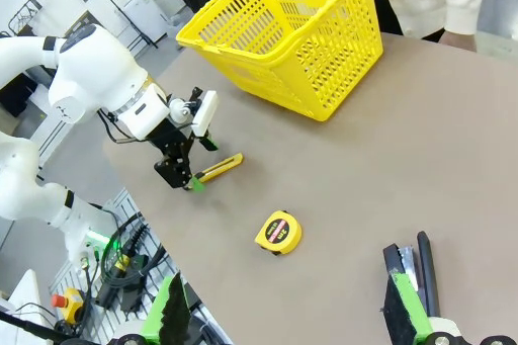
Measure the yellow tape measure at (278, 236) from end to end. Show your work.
Real size ~ 5.8 cm
Endpoints: (270, 250), (292, 216)
Size in the image = sqrt((292 - 270)**2 + (250 - 216)**2) = 40 px
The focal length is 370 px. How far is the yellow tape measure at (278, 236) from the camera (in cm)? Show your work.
Distance = focal length * real size / size in the image = 370 * 5.8 / 40 = 53.6 cm
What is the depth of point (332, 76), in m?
0.568
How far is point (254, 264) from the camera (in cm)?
53.6
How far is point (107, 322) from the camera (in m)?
0.829
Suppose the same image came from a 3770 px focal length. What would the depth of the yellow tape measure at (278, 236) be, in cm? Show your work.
Distance = focal length * real size / size in the image = 3770 * 5.8 / 40 = 546.6 cm
